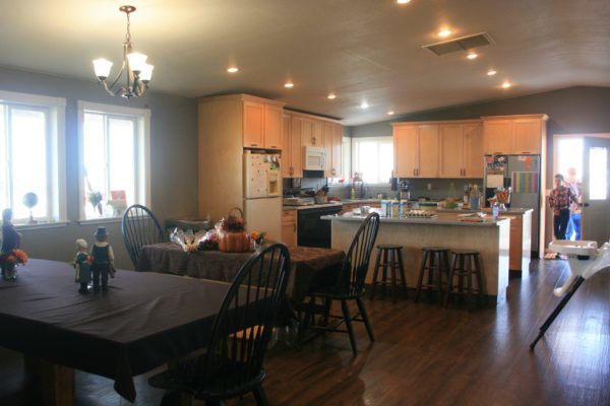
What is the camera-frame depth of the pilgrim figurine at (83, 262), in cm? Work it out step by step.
Edge pixels: (82, 238), (83, 293)
Actual span across the line of sight ≈ 27.9 cm
Span in pixels = √((83 − 82)² + (293 − 238)²) = 55 px
Focal length ≈ 500 px
Distance from the camera = focal length × actual span / span in pixels = 500 × 27.9 / 55 = 253.6 cm
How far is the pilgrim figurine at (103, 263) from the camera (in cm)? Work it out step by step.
Edge pixels: (102, 226), (102, 291)
Actual span across the line of sight ≈ 33.1 cm
Span in pixels = 291 − 226 = 65 px
Distance from the camera = focal length × actual span / span in pixels = 500 × 33.1 / 65 = 254.6 cm
